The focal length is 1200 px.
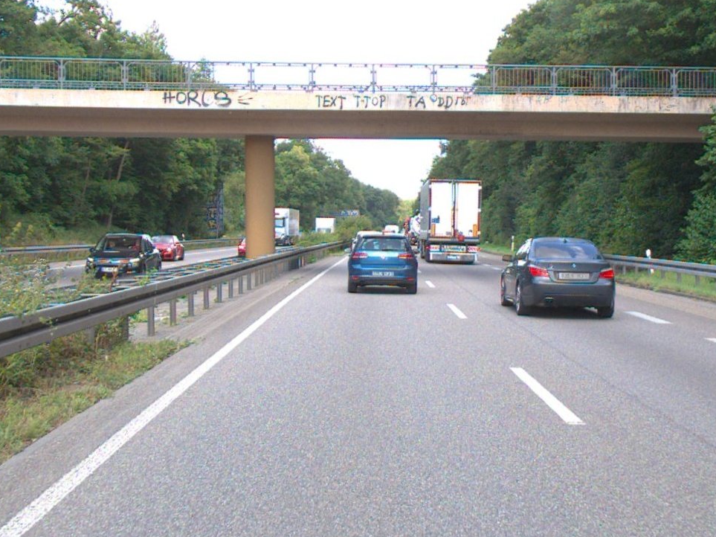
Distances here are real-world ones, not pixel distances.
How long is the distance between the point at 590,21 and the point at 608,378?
125ft

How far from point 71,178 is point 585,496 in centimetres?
7362

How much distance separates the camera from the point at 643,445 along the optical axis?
8892 mm

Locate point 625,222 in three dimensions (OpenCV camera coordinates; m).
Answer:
(12.16, -2.02, 54.27)

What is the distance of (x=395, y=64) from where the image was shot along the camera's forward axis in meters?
41.2

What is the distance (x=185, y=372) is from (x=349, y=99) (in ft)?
95.4

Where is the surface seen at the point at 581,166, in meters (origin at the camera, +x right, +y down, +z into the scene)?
(13.90, -6.00, 74.08)

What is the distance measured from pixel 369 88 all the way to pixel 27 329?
1254 inches

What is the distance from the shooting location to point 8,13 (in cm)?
5779

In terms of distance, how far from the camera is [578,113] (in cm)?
4202

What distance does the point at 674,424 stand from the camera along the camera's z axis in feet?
32.1

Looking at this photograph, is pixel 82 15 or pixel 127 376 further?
pixel 82 15

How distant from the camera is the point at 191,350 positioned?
1511 centimetres

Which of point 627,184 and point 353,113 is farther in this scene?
point 627,184

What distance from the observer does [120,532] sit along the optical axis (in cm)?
625

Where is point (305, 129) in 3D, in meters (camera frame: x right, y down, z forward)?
(-1.86, -4.75, 43.00)

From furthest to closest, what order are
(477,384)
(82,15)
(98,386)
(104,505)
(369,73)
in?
(82,15) → (369,73) → (477,384) → (98,386) → (104,505)

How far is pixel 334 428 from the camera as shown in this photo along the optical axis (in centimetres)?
941

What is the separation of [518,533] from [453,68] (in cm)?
3615

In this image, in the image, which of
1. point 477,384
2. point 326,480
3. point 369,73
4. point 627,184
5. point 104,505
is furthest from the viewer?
point 627,184

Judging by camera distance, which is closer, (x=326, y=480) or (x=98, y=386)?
(x=326, y=480)

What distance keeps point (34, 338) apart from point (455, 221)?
1896 inches

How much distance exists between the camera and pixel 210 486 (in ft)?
23.6
